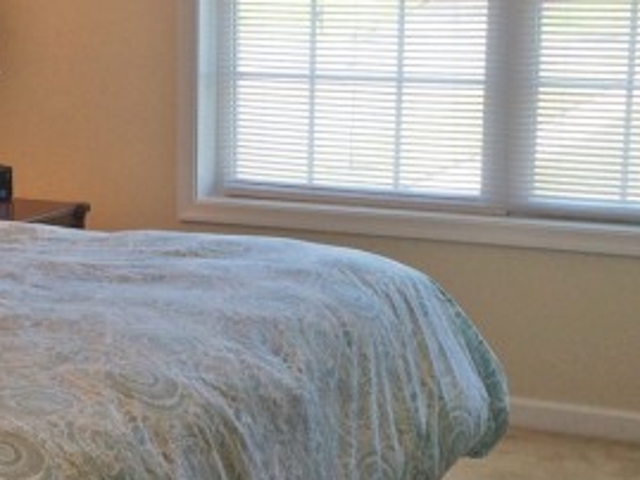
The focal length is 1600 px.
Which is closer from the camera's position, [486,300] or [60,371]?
[60,371]

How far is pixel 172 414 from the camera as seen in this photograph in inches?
97.6

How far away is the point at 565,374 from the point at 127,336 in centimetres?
226

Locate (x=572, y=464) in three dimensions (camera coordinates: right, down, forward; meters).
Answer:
(0.68, 0.61, 4.47)

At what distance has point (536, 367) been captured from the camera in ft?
15.7

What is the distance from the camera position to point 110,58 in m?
5.17

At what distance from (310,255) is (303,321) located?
508mm

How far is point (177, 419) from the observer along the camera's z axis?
2478mm

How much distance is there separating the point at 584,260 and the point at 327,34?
3.38 ft

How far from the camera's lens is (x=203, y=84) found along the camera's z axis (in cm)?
510

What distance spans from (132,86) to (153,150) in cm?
22

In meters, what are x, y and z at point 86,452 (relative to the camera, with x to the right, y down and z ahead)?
(-0.33, 0.30, 2.25)

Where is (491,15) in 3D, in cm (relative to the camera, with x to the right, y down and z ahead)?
(48, -64, 474)

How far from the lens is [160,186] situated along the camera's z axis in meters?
5.21

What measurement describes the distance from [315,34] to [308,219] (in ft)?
1.86

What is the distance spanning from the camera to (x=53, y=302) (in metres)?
3.04

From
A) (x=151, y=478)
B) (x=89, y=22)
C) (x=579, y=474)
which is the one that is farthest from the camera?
(x=89, y=22)

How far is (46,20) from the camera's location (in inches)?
206

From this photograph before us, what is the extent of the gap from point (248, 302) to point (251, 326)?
13 centimetres

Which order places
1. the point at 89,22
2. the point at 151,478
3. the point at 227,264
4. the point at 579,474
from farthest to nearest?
1. the point at 89,22
2. the point at 579,474
3. the point at 227,264
4. the point at 151,478

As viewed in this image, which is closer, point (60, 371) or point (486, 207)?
point (60, 371)

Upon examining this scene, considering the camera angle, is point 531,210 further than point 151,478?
Yes

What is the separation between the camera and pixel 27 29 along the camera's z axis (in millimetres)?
5275
